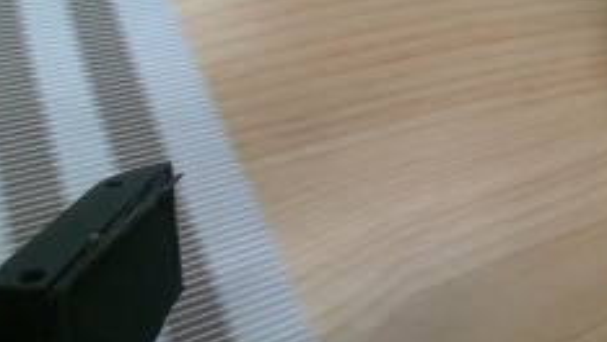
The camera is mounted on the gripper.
How far is the point at <271, 260> from me, looking through this camera (millimetres)? Number only. Answer: 122
What's the camera depth reading for the point at <136, 190> (millimetres)? Number only. Answer: 85
If you stretched a string from the point at <73, 325> straight to the point at <136, 190>, how long would it be (millimetres)? Number only. Answer: 24
Please report the distance between the lens and the point at <413, 133>. Use millimetres. Number only. Answer: 148
Where along the depth axis is the point at <359, 133>, counting from the camera (millimetres)? Number only. Answer: 146
distance from camera to the point at <63, 286> (millimetres)? Number only. Answer: 64
At what distance from the camera does the point at <73, 325> appear (millimetres)? Number only. Answer: 65
Could you estimate how far the point at <208, 53> is from the camera (millimetres)? Number only. Answer: 153
